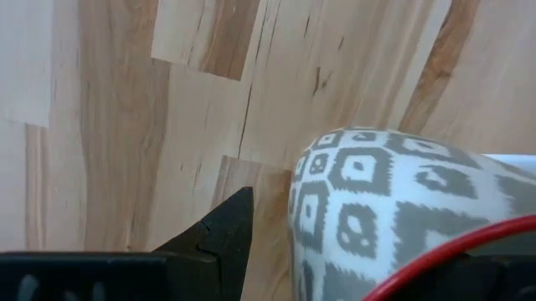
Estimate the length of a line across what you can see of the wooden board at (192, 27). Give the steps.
Real size: about 4.4 cm
Edge pixels: (156, 19), (249, 40)
Apparent size = sqrt((249 - 156)^2 + (40 - 19)^2) = 95 px
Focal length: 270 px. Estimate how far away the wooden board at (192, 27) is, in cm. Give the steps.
Depth = focal length * real size / apparent size = 270 * 4.4 / 95 = 12.5 cm
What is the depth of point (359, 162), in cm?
9.0
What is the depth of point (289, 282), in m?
0.180
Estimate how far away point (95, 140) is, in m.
0.141
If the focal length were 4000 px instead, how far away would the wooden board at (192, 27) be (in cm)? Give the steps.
Depth = focal length * real size / apparent size = 4000 * 4.4 / 95 = 185.3 cm
